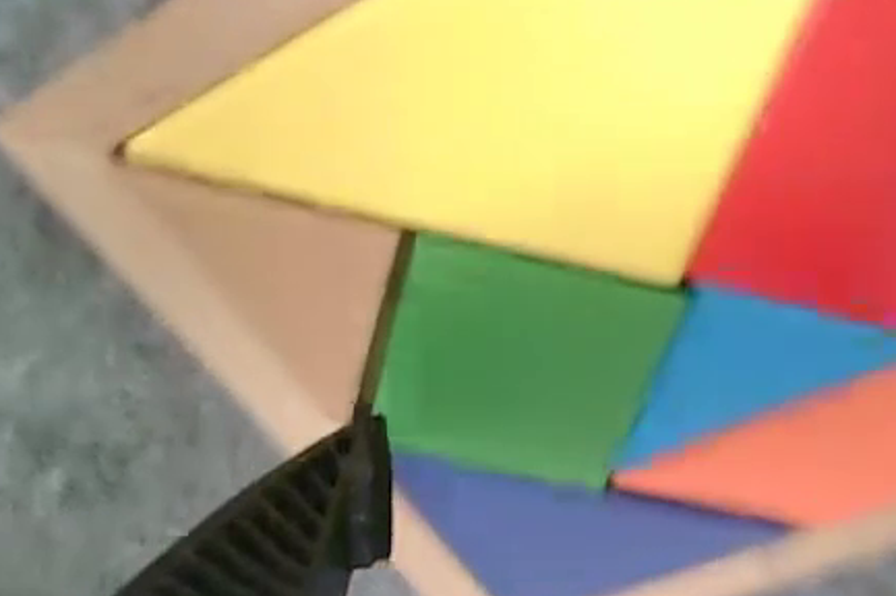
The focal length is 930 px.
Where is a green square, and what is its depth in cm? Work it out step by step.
Position in the image: (520, 361)
Endpoints: (390, 337), (644, 394)
Span in pixels = sqrt((644 - 390)^2 + (394 - 337)^2) = 260 px
Real span: about 3.6 cm
Distance = focal length * real span / span in pixels = 930 * 3.6 / 260 = 12.9 cm
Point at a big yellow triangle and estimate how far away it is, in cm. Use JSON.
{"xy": [547, 92], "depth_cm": 10.6}
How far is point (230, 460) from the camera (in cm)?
15.0
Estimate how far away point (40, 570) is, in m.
0.17
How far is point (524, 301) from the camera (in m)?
0.12
